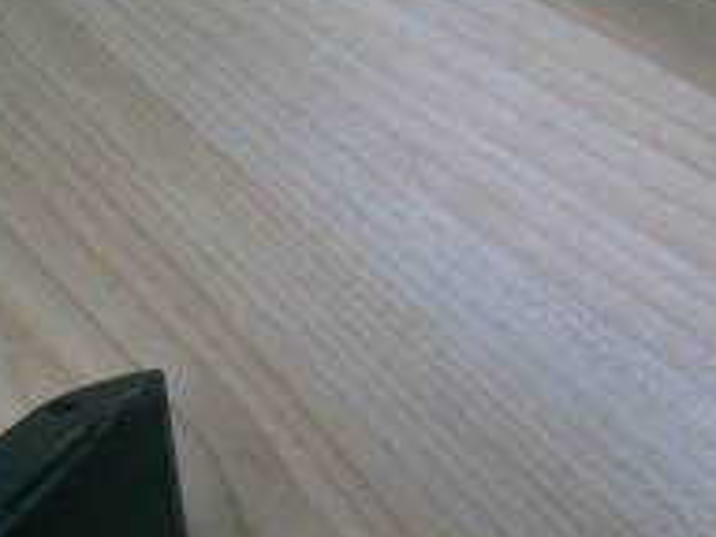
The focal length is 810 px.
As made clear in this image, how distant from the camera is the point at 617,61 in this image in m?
0.13

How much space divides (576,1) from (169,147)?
70 millimetres

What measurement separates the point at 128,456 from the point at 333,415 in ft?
0.11

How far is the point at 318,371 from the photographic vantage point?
0.349 ft

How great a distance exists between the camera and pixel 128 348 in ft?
0.37

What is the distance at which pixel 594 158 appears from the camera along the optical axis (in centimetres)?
11.8

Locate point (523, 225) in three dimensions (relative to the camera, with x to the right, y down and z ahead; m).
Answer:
(0.024, -0.006, 0.113)

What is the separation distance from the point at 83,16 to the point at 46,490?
0.10 m

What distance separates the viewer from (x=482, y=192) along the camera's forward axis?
0.12 meters

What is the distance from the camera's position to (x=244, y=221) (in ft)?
0.40

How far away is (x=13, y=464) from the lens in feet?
0.22

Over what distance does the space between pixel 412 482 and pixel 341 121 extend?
0.191 feet

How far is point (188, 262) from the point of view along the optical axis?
4.66 inches

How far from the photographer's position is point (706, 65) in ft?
0.41

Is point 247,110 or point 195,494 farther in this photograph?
point 247,110

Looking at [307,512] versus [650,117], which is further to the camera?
[650,117]

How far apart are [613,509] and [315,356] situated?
4.3cm

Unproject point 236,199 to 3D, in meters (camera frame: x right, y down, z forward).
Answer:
(-0.017, -0.010, 0.123)

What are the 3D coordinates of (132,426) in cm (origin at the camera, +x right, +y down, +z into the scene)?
(-2.0, 1.4, 7.6)

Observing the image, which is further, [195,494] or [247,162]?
[247,162]

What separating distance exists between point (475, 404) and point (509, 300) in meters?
0.02
